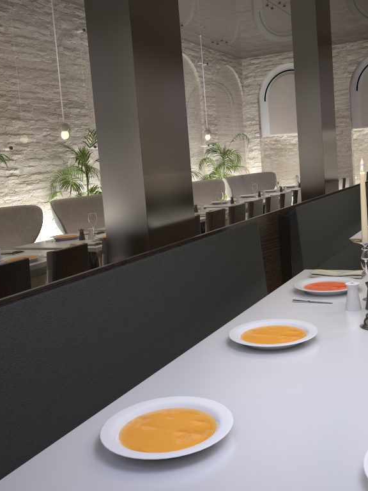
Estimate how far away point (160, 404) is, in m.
1.355
